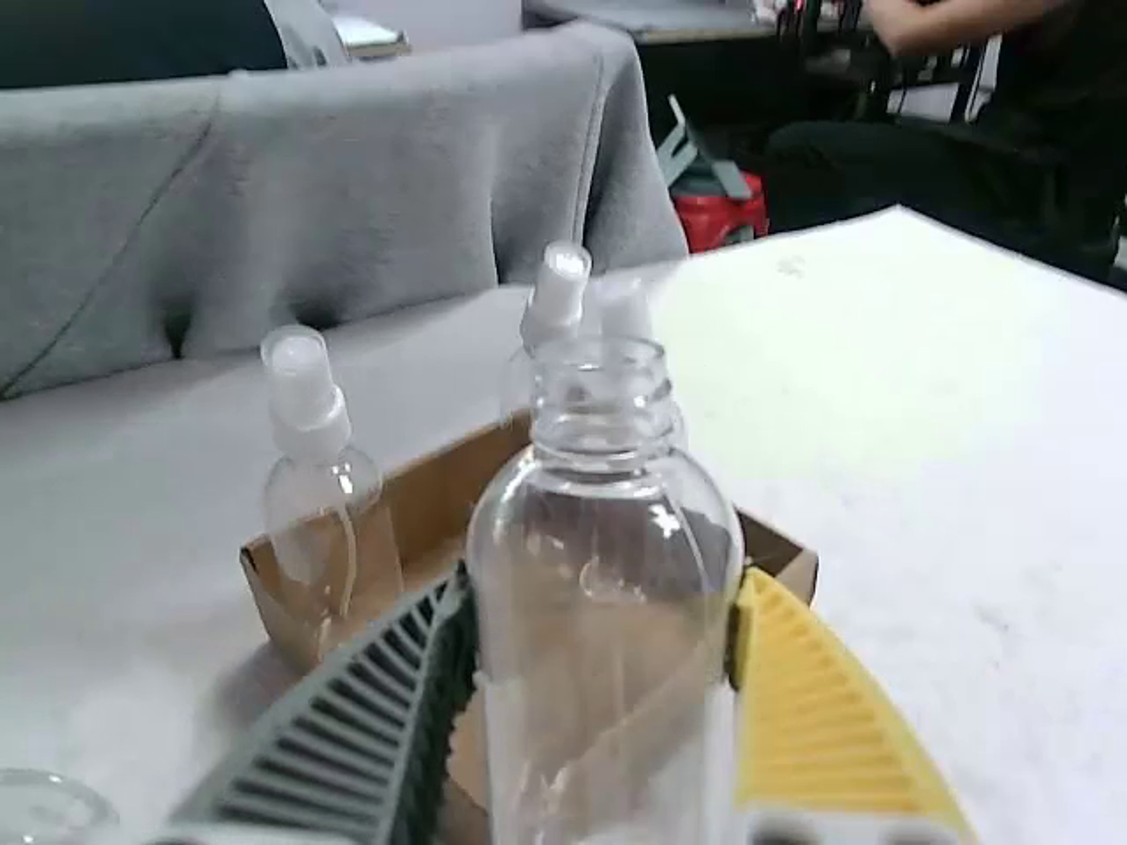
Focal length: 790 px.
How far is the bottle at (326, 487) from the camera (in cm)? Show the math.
Physical span ≈ 3.9 cm
Edges: (262, 500), (381, 476)
Apparent span = √((381 − 262)² + (500 − 476)²) = 121 px
Distance from the camera = focal length × physical span ÷ apparent span = 790 × 3.9 ÷ 121 = 25.5 cm
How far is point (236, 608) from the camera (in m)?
0.341
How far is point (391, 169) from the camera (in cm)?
40.7
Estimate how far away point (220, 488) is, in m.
0.404
